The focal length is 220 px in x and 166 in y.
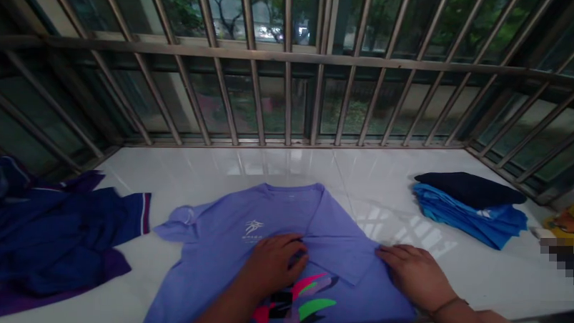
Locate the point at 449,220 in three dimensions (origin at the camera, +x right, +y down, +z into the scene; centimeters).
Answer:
(44.2, 21.3, 54.4)

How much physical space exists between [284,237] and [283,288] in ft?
0.39

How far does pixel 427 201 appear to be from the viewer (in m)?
0.60

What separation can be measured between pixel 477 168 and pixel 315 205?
2.424ft

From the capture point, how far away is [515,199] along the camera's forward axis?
52.0cm

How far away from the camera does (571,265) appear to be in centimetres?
49.3

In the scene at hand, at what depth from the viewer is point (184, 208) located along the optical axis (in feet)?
2.06

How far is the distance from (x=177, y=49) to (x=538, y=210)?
1.24 m

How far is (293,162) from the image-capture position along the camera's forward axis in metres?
1.02

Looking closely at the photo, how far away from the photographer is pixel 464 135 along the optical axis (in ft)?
2.97

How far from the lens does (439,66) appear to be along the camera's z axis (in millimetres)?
611

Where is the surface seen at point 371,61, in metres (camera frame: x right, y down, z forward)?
(0.256, -0.395, 0.612)

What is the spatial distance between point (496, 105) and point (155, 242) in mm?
1281

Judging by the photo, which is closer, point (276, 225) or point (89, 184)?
point (276, 225)

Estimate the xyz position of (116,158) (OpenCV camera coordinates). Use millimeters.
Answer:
(-599, -16, 915)

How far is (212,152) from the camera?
961 millimetres

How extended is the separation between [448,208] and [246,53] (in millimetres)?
785

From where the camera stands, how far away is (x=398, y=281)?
41.4cm

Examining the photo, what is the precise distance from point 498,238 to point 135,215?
2.979 ft
